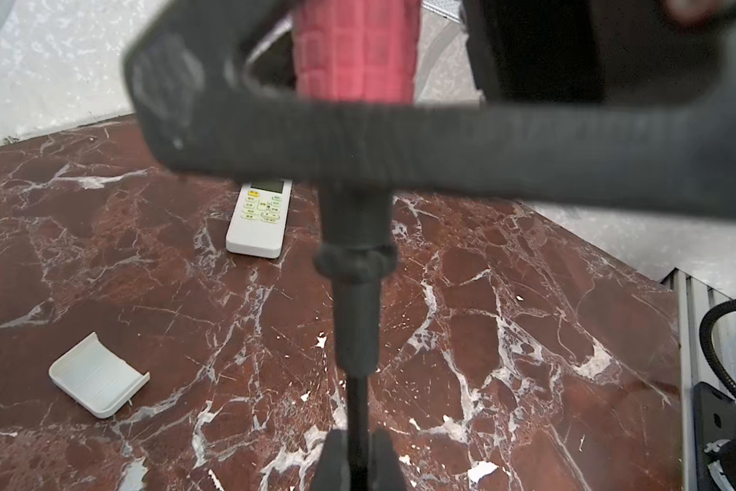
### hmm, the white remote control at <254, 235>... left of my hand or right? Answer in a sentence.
In the photo, the white remote control at <254, 235> is found to the left of the gripper.

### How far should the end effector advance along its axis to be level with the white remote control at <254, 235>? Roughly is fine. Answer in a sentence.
The forward offset of the white remote control at <254, 235> from the gripper's fingertips along the gripper's axis is 29 cm.

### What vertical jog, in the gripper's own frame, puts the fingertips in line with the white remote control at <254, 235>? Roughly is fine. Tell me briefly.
Shift 10 cm down.

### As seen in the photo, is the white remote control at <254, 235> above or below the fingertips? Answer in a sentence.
The white remote control at <254, 235> appears above the fingertips in the photo.

